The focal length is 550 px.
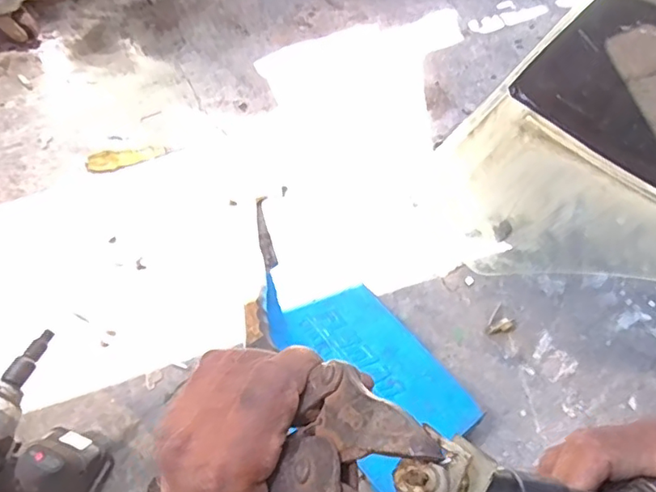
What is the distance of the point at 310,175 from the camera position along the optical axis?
0.84 metres

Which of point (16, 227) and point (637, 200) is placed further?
point (16, 227)

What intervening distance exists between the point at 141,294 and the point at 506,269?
0.47 metres

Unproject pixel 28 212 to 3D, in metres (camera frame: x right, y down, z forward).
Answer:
(-0.436, -0.049, 0.801)

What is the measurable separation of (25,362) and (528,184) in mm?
466

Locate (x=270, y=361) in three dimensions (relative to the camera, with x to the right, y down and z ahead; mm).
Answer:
(-25, 49, 235)

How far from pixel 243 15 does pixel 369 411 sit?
1.00 metres

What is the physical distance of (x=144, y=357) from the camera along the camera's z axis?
70.1 cm

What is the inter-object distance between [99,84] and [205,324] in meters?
0.49

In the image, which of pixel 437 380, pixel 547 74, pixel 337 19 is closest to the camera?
pixel 547 74

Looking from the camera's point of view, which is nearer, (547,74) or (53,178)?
(547,74)

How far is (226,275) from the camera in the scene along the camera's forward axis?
0.75 metres

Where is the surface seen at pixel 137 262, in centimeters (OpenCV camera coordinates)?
(-26.2, 2.3, 75.6)

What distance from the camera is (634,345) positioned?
28.19 inches

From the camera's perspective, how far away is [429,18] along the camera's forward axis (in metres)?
1.04

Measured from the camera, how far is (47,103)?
3.018ft

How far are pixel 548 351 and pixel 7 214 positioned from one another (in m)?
0.78

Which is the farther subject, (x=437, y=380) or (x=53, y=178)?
(x=53, y=178)

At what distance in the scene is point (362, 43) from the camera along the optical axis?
1.01m

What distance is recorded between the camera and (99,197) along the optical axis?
31.92 inches

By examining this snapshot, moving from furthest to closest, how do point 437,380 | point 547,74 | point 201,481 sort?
point 437,380
point 547,74
point 201,481

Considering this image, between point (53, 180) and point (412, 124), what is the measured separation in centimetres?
57.3

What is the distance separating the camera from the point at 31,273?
2.447 ft
